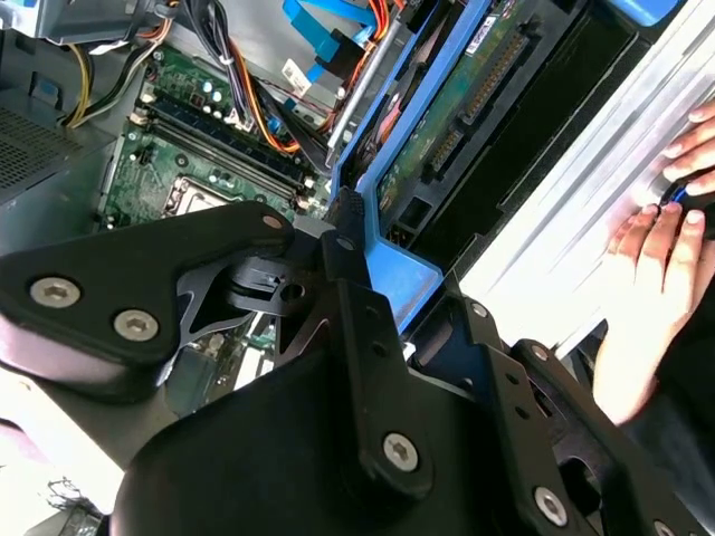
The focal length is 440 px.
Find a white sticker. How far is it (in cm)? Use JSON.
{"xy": [292, 72], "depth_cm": 31.3}
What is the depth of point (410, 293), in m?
0.136
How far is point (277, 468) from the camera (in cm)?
6.2
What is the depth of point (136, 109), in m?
0.350
